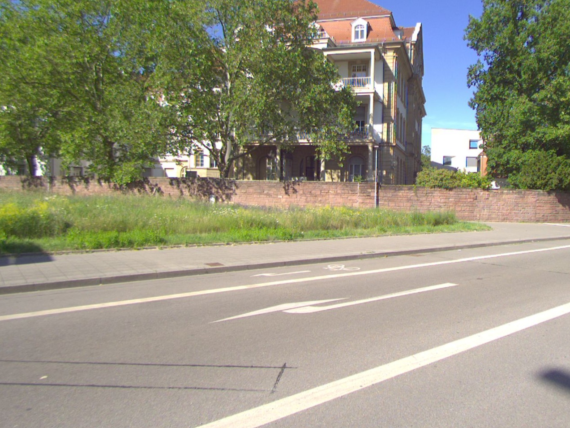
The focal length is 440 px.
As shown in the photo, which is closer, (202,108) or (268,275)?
(268,275)

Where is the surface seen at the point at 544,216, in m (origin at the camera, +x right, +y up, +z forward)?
(18.65, -0.17, 30.18)

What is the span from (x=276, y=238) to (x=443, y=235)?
7.06m

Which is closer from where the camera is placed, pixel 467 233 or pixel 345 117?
pixel 467 233

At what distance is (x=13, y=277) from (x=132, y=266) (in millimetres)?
1970

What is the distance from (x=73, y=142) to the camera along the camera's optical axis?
33459 mm

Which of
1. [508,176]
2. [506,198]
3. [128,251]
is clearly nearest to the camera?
[128,251]

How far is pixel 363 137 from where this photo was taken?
128 feet

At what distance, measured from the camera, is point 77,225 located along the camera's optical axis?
12.6 m

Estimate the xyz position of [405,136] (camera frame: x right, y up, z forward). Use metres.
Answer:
(14.04, 8.62, 50.41)

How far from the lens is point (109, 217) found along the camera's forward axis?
43.2 feet

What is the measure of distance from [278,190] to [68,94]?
19.9 metres

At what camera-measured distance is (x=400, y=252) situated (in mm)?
12943

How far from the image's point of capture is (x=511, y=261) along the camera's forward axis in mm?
11124

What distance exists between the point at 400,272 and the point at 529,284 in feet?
8.40

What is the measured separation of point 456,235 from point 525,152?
1891 cm

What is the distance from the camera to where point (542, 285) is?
7.90 meters

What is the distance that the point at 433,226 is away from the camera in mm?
19303

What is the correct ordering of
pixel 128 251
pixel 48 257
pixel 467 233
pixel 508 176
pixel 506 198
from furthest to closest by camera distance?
pixel 508 176 → pixel 506 198 → pixel 467 233 → pixel 128 251 → pixel 48 257

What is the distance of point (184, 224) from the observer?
46.9 ft

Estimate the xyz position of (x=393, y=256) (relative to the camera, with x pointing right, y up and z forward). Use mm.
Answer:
(3094, -1150, 12397)

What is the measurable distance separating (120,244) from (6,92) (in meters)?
30.1

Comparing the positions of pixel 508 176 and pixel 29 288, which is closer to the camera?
pixel 29 288
